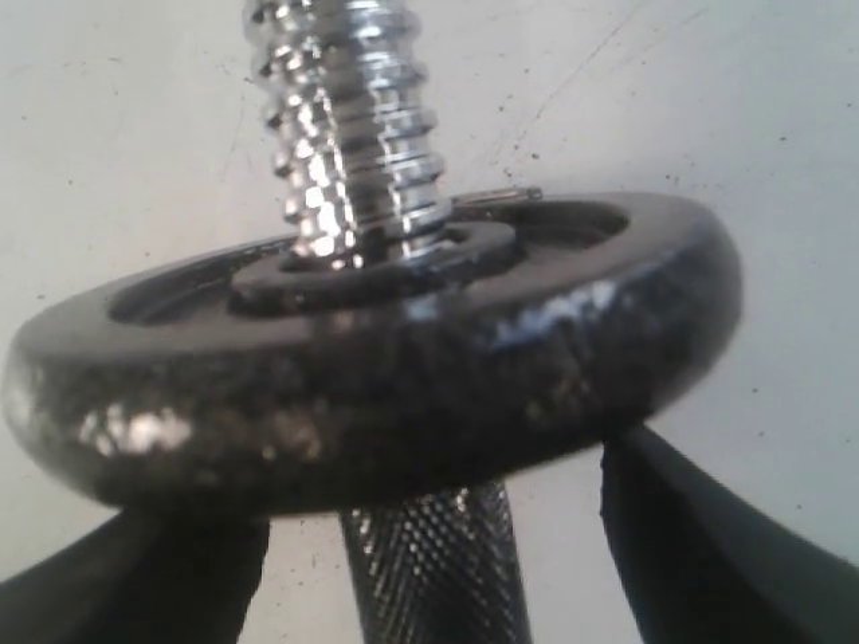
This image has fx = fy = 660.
Give a pixel on the dull grey-black disc, and its distance along the optical axis in cm. Don't guess: give "none" if it isn't shown.
Answer: (375, 388), 4.8 centimeters
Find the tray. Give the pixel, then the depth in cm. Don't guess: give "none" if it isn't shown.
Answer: none
Where in the image can you see the chrome dumbbell bar? Don't guess: give "none" if it isn't shown.
Answer: (430, 562)
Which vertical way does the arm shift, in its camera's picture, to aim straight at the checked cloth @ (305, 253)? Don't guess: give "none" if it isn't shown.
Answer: none
